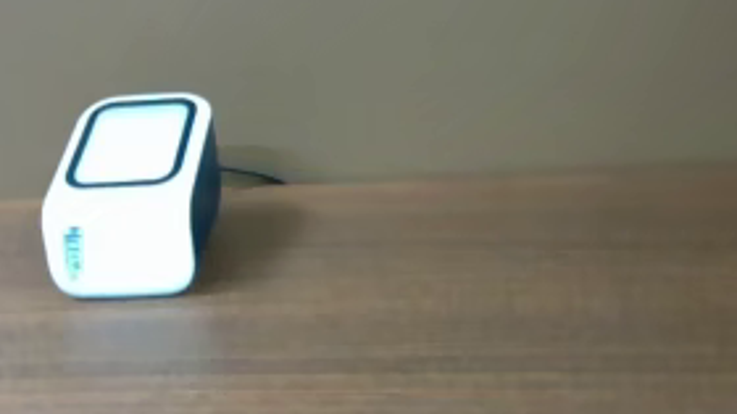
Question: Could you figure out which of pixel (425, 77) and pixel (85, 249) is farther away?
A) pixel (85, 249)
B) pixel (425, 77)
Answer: B

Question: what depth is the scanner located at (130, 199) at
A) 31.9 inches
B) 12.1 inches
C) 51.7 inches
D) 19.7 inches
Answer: D

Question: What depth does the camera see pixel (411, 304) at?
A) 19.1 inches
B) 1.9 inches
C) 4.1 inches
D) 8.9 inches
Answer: A

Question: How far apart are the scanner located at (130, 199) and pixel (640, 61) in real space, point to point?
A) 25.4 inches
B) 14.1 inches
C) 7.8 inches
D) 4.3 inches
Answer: B

